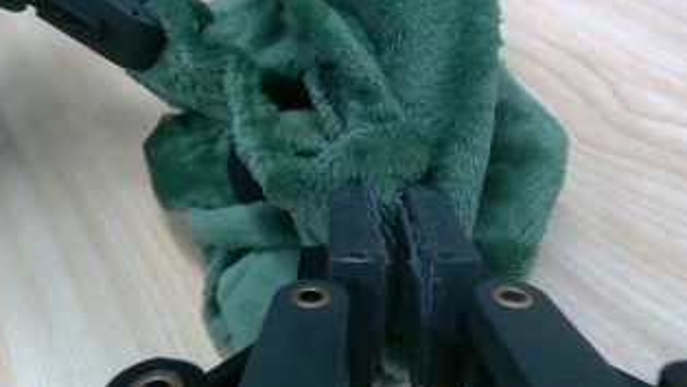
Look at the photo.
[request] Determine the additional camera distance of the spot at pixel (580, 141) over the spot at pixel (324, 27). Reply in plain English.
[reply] By about 6.6 cm.
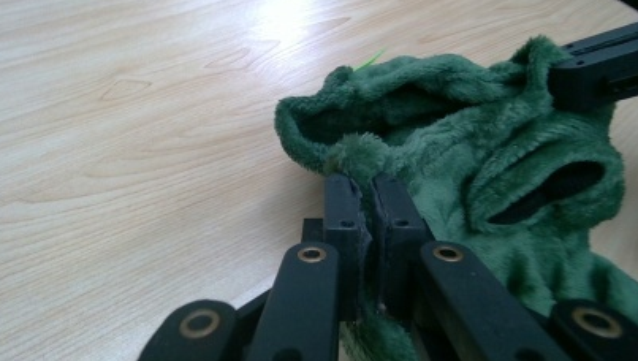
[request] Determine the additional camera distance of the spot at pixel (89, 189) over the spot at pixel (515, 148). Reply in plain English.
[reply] By about 3.5 cm.
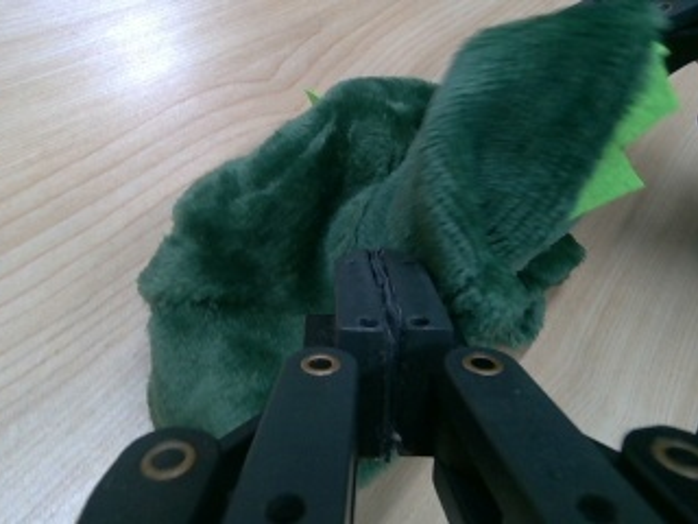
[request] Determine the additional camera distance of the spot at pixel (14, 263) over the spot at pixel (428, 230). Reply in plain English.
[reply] By about 6.4 cm.
